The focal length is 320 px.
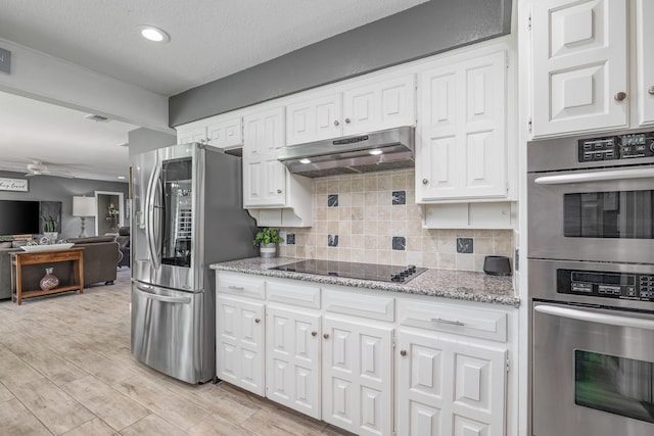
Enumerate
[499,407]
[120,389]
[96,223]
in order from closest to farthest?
1. [499,407]
2. [120,389]
3. [96,223]

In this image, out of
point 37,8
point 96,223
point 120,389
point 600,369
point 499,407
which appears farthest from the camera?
point 96,223

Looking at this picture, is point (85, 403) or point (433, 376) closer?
point (433, 376)

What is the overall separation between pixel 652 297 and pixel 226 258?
94.0 inches

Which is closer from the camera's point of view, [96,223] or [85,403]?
[85,403]

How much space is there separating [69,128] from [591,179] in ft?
19.0

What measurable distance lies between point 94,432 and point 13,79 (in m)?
2.39

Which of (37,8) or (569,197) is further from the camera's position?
(37,8)

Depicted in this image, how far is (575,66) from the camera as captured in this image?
1.17m

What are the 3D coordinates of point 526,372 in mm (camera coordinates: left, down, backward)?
(-814, 629, -1296)

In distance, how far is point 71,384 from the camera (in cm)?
241

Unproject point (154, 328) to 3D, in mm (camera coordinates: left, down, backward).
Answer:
(1368, 877, -2525)

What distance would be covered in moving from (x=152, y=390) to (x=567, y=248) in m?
2.72

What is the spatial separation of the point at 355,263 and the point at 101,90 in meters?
2.61

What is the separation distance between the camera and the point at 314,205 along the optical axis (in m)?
2.71

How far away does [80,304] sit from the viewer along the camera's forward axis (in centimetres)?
459

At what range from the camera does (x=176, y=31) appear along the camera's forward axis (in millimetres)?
2113

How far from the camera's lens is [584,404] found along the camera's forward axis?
120 cm

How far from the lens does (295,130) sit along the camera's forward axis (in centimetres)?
240

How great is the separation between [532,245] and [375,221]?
124cm

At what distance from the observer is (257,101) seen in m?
2.60

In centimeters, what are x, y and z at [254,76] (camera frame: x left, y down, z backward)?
(59, -116, -261)

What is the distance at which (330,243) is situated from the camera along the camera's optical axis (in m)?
2.62
